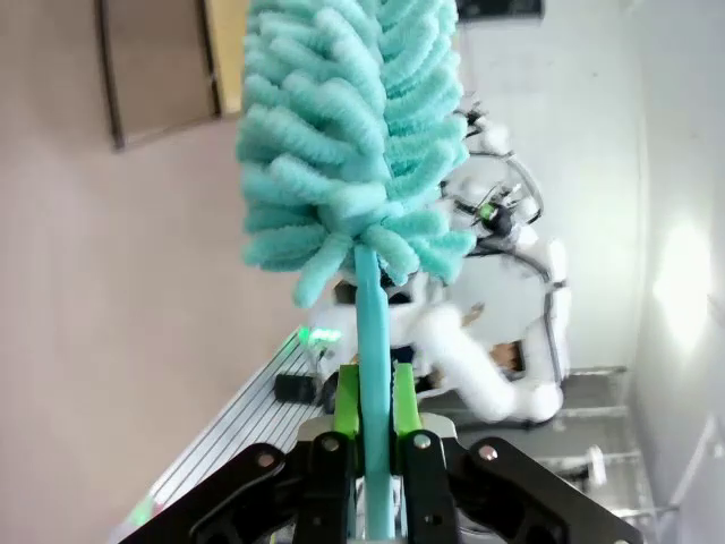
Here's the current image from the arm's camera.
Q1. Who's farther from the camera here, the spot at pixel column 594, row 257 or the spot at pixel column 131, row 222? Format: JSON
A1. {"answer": "spot at pixel column 594, row 257"}

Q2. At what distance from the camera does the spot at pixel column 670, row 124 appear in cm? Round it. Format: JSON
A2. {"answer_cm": 244}

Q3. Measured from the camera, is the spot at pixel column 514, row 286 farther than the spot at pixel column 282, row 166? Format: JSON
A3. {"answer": true}

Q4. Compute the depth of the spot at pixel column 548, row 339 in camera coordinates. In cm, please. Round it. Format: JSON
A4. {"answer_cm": 105}

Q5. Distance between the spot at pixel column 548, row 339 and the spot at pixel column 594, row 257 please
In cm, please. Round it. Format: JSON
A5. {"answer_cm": 339}

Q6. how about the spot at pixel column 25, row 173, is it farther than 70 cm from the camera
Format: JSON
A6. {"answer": false}

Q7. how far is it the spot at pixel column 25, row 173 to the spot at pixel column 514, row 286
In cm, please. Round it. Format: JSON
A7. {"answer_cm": 438}

